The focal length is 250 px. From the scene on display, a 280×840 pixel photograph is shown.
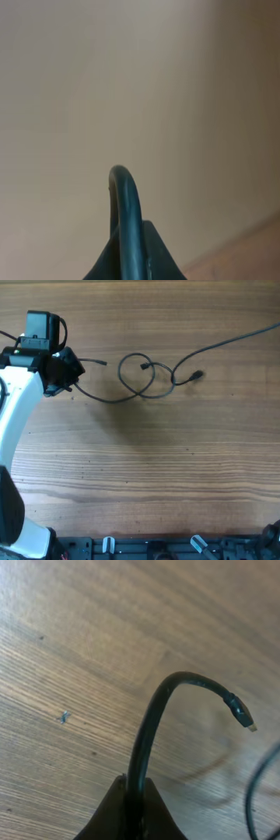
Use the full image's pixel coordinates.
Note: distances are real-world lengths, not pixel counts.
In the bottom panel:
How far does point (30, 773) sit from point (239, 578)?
253 millimetres

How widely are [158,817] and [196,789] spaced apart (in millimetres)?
208

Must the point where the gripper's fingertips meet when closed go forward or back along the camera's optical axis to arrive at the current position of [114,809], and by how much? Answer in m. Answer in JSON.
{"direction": "back", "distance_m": 0.028}

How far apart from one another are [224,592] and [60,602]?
0.146 meters

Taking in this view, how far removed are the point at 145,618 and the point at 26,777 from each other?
16.5 centimetres

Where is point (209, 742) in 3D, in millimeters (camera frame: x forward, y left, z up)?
(252, -69, -42)

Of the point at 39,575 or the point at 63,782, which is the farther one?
the point at 63,782

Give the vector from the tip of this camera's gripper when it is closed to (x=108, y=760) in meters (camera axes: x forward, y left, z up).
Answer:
(0.128, 0.025, -0.019)

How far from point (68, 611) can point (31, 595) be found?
0.029 meters

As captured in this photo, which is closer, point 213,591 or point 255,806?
point 213,591

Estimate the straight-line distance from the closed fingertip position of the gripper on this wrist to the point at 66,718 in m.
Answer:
0.127

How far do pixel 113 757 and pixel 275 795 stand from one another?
20.0 centimetres

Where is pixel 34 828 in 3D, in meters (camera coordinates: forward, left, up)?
(0.212, 0.090, -0.110)

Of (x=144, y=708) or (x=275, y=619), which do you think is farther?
(x=275, y=619)

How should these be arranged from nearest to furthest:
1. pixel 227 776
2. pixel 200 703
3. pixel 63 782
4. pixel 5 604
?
pixel 5 604 < pixel 63 782 < pixel 200 703 < pixel 227 776

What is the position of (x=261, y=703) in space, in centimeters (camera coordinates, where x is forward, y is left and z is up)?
(26.4, -12.7, -0.4)

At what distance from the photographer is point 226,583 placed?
232mm

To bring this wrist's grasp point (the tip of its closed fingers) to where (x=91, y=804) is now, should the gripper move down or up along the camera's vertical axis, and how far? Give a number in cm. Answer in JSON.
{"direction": "down", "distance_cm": 5.9}

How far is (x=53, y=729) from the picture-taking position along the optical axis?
20.5cm

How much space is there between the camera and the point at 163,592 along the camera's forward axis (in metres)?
0.216

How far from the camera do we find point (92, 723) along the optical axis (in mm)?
214

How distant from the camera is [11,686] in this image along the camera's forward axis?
0.191 m

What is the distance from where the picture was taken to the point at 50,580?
18.8cm

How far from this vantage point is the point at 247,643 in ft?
0.813

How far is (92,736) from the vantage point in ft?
0.707

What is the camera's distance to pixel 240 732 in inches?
10.28

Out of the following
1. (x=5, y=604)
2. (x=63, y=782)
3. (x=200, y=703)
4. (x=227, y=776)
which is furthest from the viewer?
(x=227, y=776)
